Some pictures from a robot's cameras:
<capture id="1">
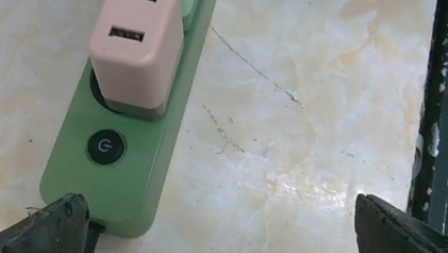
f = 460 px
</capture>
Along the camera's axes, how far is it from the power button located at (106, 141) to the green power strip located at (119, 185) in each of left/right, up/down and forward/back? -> right 6 millimeters, down 18 millimeters, back 5 millimeters
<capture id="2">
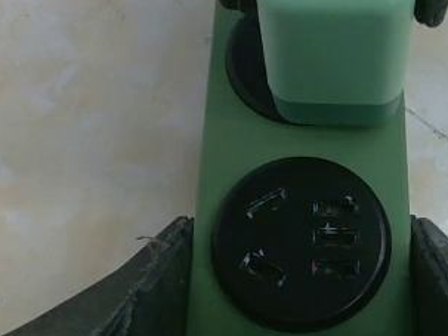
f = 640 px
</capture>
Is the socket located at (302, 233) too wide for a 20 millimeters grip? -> yes
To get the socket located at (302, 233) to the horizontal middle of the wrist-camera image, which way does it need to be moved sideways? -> left
